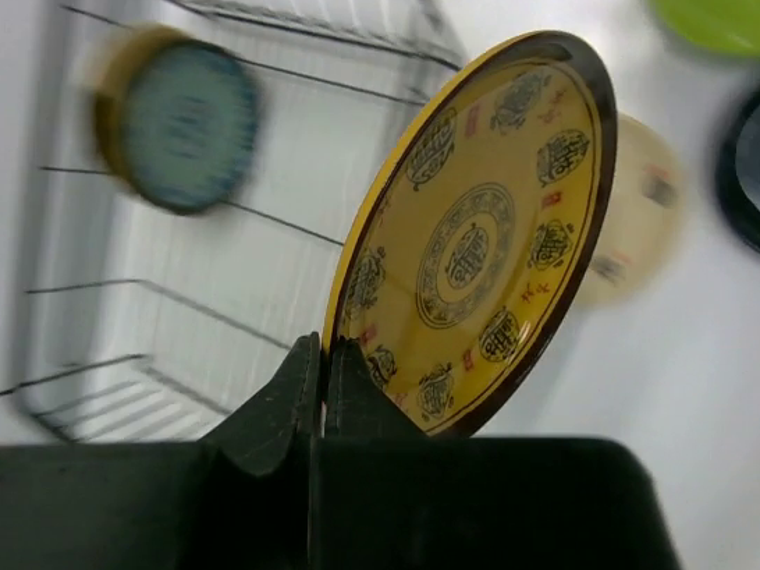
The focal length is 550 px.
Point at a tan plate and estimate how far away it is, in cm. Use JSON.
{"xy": [645, 219], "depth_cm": 41.0}
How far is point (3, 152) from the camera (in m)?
0.563
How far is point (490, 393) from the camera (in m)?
0.221
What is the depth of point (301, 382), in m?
0.107
